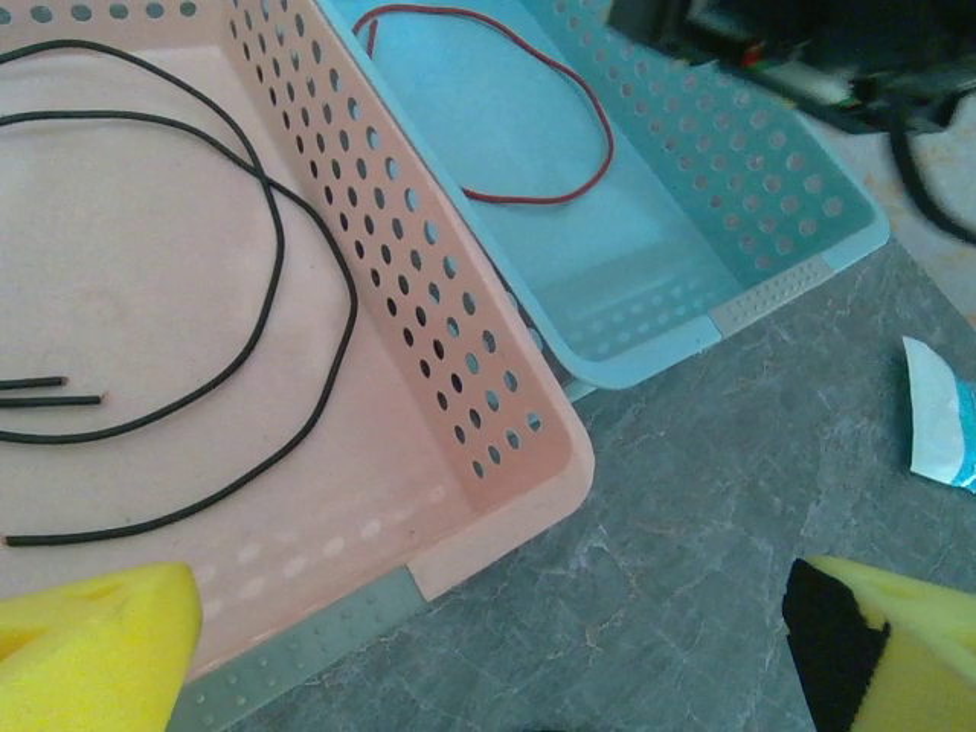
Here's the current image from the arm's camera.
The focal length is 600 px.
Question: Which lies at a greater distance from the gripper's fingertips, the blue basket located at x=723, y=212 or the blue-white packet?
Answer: The blue-white packet

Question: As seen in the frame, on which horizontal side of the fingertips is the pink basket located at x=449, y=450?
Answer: Left

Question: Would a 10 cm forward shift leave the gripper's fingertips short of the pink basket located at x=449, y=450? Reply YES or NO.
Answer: YES

